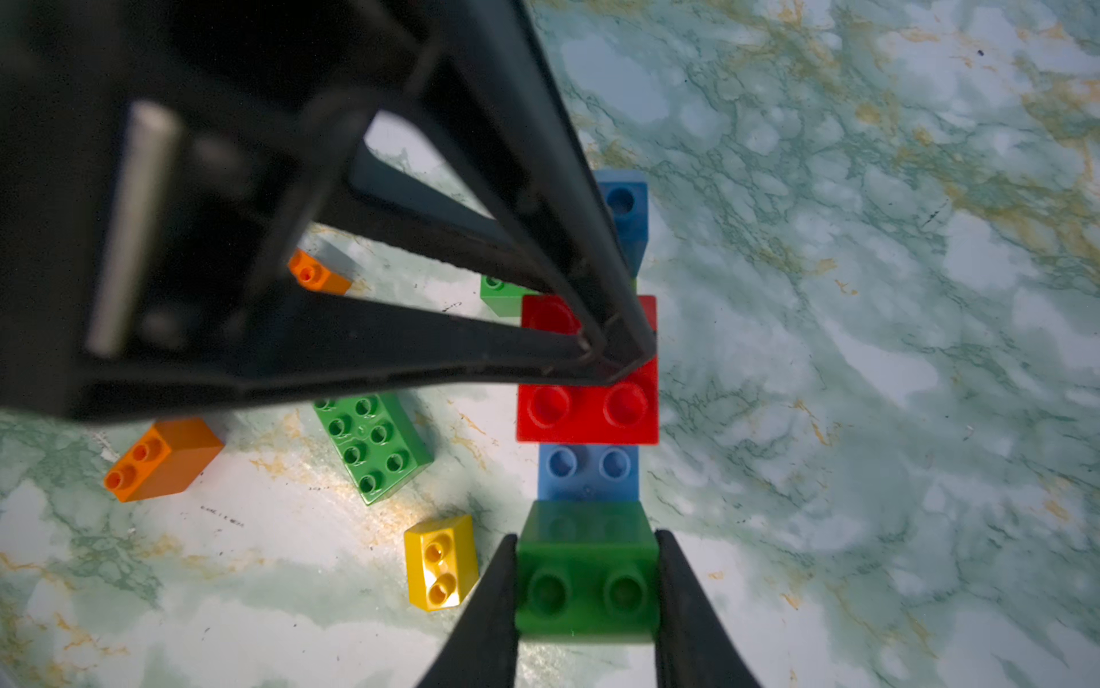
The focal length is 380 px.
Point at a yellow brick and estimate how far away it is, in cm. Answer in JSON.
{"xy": [441, 557], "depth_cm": 17.2}
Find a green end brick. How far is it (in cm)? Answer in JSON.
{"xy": [368, 426], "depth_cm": 19.5}
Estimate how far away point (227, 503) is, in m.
0.209
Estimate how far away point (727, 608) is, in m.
0.193
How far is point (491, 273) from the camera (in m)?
0.090
